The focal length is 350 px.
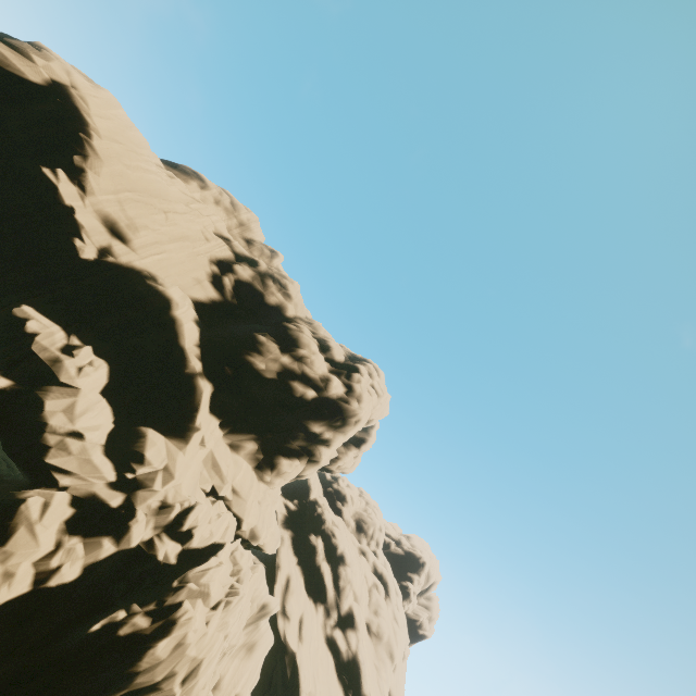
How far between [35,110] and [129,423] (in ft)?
60.7

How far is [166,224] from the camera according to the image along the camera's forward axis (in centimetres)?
2605

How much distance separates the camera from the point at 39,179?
746 inches

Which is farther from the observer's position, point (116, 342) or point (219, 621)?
point (116, 342)

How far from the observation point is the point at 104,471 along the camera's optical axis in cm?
1514

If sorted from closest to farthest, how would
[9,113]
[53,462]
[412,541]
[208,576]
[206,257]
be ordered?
[53,462] < [208,576] < [9,113] < [206,257] < [412,541]

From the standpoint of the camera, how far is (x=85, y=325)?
19.0 metres

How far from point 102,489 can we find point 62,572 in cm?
298

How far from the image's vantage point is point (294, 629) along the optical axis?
30.2 m

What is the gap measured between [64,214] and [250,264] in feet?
51.8

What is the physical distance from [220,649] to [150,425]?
11.4m

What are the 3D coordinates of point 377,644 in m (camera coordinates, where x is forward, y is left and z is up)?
(37.25, -3.20, -31.72)

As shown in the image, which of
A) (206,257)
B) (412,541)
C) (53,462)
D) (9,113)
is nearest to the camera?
(53,462)

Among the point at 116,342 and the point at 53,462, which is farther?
the point at 116,342

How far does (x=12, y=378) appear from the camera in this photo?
15.4m

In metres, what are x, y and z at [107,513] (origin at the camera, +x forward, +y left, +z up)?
(14.71, 10.18, -7.01)

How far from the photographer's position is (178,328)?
68.7ft

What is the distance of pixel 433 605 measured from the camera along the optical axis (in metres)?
71.8

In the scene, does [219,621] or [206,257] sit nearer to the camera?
[219,621]

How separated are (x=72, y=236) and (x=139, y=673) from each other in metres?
21.4

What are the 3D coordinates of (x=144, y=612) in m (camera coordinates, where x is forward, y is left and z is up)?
(13.90, 8.14, -10.58)

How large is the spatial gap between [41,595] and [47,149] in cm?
2236

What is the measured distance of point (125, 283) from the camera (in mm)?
21125
